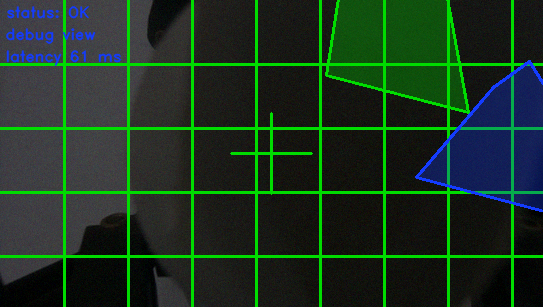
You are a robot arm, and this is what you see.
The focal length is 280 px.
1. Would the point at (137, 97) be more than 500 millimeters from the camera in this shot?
no
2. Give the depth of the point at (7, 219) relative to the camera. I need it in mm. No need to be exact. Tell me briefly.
About 285 millimeters.
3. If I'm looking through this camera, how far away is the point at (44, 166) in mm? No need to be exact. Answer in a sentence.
I'd say 287 millimeters.
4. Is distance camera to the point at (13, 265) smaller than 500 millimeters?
yes
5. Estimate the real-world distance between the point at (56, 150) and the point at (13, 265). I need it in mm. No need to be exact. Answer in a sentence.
My estimate is 125 millimeters.
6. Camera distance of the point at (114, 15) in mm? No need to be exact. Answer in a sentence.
I'd estimate 293 millimeters.
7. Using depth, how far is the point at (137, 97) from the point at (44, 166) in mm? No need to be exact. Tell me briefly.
Looks like 121 millimeters.
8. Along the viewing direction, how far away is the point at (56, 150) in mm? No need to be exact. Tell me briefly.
Approximately 287 millimeters.
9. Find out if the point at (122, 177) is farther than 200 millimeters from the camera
yes
